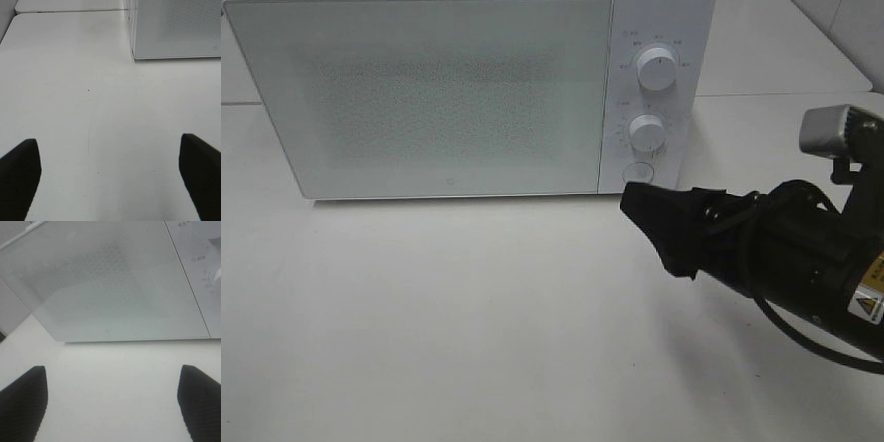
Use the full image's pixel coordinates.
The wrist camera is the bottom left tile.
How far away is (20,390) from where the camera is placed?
9.1 centimetres

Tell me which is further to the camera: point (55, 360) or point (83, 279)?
point (55, 360)

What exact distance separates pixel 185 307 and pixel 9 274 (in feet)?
1.044

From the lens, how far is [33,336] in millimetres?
689

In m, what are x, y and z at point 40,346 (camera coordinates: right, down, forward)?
(-0.183, 0.040, 0.610)

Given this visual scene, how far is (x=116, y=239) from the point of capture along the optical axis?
0.270m

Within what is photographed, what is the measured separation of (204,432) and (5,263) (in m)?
0.417

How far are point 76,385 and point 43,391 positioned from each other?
1.005 feet

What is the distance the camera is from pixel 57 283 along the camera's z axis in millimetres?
383

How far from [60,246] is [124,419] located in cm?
25.1

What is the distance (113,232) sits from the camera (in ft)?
0.869

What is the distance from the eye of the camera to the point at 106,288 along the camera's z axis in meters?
0.341

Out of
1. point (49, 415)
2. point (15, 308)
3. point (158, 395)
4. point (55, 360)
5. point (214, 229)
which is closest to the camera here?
point (214, 229)

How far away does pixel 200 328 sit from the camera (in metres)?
0.315

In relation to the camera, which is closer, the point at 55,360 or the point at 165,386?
the point at 165,386

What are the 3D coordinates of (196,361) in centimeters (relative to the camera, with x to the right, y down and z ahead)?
(12.2, 4.2, 32.9)

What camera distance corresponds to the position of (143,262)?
0.909 ft
